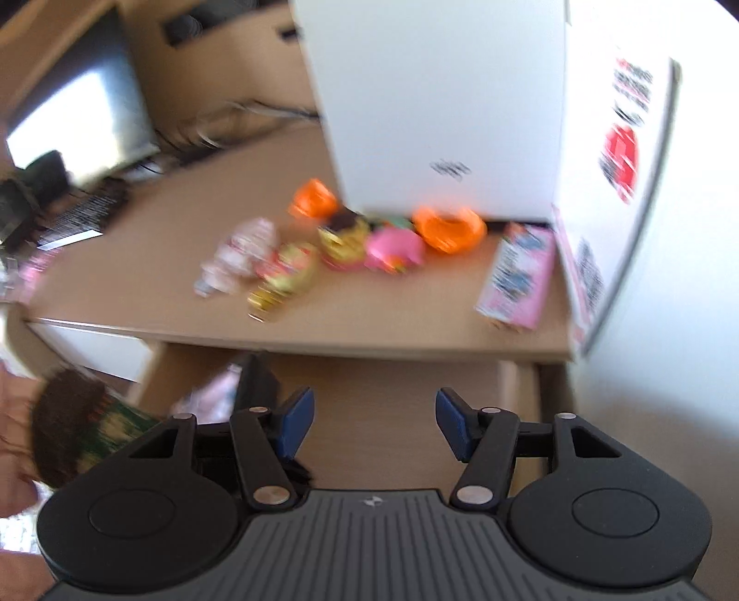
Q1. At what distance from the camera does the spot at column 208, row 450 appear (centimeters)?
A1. 7.9 centimeters

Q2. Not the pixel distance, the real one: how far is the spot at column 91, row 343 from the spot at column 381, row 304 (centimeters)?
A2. 61.7 centimeters

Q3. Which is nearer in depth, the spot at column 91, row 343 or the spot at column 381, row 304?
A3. The spot at column 381, row 304

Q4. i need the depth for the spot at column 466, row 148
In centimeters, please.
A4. 30.2 centimeters

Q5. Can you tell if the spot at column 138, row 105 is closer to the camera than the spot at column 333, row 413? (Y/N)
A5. N

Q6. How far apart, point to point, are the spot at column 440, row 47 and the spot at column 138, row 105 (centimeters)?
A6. 75.2 centimeters

